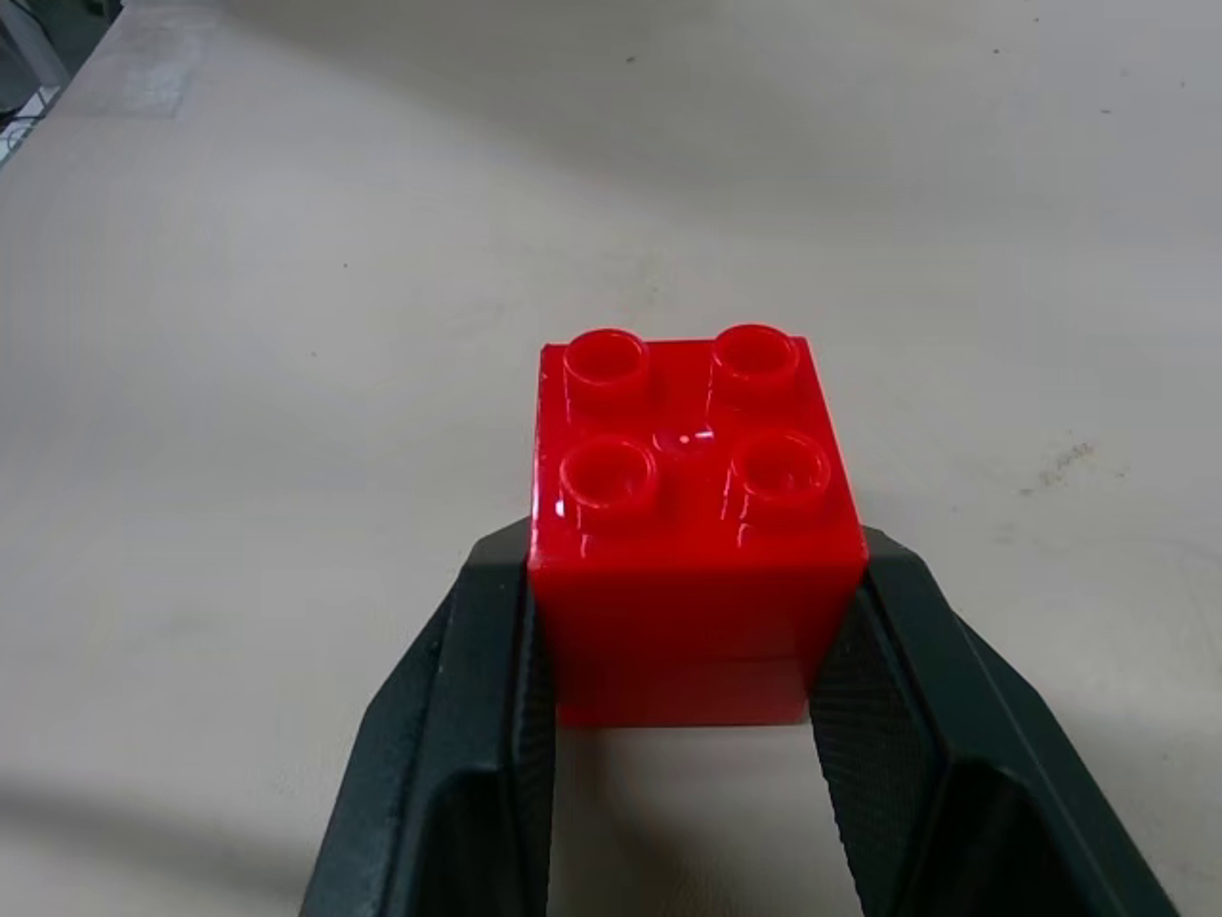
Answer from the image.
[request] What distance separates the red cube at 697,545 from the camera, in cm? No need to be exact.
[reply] It's about 7 cm away.
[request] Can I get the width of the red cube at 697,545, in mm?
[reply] About 31 mm across.
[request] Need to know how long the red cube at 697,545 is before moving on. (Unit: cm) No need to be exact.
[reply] Roughly 5 cm.
